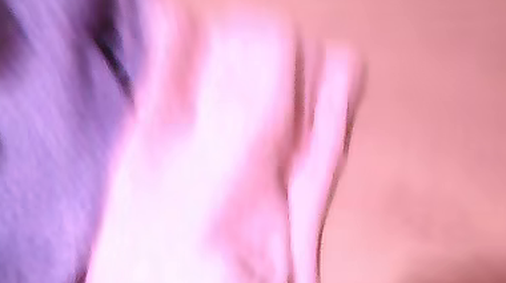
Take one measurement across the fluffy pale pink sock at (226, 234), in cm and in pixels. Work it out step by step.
Actual size ≈ 9.7 cm
Opposite edges: (105, 211), (317, 252)
Size in pixels = √((317 - 105)² + (252 - 211)²) = 216 px
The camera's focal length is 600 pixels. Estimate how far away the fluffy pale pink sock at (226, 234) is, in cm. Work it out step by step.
Distance = focal length × actual size / size in pixels = 600 × 9.7 / 216 = 26.9 cm
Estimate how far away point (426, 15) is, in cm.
30.3
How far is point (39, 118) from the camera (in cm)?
27.8
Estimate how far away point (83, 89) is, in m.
0.28
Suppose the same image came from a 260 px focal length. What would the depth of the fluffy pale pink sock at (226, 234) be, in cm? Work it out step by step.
Distance = focal length × actual size / size in pixels = 260 × 9.7 / 216 = 11.7 cm
